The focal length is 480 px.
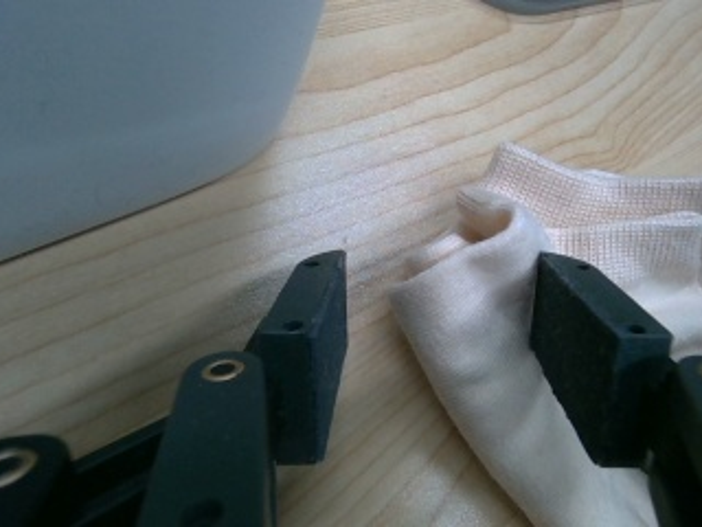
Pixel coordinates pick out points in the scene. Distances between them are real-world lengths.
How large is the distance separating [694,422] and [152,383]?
91 millimetres

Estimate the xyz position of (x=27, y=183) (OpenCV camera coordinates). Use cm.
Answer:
(-5.0, -1.3, 7.9)

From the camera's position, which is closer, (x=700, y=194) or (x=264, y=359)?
(x=264, y=359)

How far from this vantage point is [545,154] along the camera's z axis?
0.16 metres

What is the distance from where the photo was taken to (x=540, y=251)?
96 mm

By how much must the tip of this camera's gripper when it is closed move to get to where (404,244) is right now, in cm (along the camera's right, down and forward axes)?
(-0.6, -1.3, 1.5)

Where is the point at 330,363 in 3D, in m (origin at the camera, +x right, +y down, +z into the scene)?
(-0.003, 0.016, 0.078)

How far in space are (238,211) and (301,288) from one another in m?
0.04

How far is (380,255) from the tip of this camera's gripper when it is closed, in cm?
1.9

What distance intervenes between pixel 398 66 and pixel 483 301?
0.10 m

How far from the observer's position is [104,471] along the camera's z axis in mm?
65

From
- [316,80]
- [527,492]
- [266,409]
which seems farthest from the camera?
[316,80]

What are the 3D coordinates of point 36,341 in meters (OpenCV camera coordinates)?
(-0.058, 0.015, 0.094)

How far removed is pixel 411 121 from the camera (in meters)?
0.15

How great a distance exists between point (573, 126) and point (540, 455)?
0.13 m

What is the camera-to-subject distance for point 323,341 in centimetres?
7.4

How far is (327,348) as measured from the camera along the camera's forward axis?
77mm

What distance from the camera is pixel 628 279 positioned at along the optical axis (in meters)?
0.12

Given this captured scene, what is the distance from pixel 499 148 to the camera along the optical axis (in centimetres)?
11.2

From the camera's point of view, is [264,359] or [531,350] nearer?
[264,359]

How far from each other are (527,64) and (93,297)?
0.17 metres

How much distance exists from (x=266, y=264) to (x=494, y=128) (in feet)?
0.30

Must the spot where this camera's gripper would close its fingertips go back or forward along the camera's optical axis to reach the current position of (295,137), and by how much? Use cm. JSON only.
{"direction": "forward", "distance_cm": 1.9}

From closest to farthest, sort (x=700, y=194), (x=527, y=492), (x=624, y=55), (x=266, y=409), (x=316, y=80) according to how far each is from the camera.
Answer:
(x=266, y=409) → (x=527, y=492) → (x=700, y=194) → (x=316, y=80) → (x=624, y=55)

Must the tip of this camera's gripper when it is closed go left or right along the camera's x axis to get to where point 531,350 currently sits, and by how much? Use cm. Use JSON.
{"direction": "right", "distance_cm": 1.7}

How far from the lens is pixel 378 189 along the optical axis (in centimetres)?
13.2

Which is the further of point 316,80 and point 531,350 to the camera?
point 316,80
